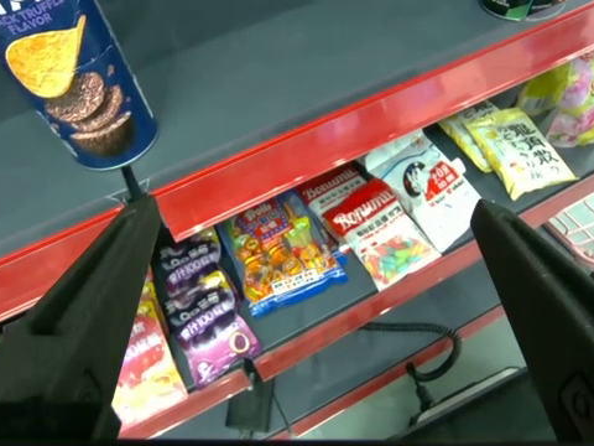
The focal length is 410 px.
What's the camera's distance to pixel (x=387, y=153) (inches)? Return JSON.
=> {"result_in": 29.4}
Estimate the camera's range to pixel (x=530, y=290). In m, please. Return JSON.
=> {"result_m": 0.103}
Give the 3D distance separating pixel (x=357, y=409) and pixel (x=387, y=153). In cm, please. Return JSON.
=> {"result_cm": 64.7}
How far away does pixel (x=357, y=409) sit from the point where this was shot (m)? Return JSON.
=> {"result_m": 1.009}
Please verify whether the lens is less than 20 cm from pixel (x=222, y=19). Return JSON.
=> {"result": false}
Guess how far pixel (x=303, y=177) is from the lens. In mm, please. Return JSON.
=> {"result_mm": 309}
